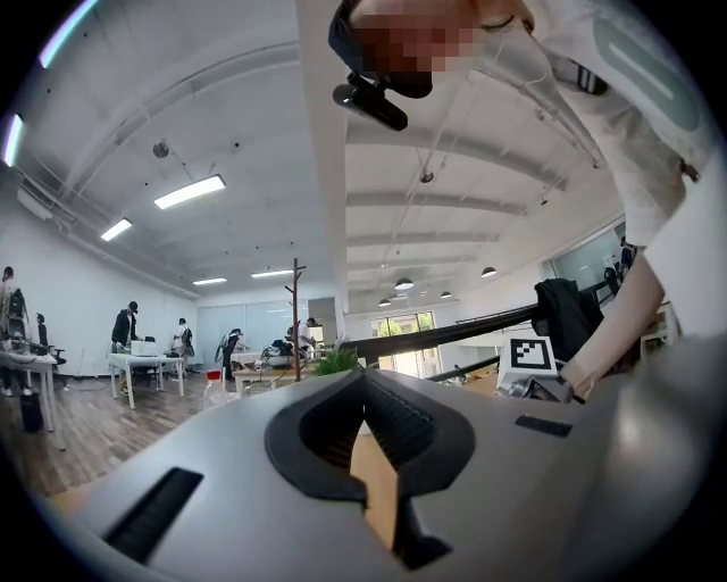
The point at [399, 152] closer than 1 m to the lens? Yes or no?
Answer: no
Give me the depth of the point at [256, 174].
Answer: 2.37 m
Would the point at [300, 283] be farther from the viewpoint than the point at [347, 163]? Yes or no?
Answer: yes
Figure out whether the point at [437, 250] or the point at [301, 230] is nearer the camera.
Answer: the point at [301, 230]
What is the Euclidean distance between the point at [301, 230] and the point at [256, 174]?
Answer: 1.88 m
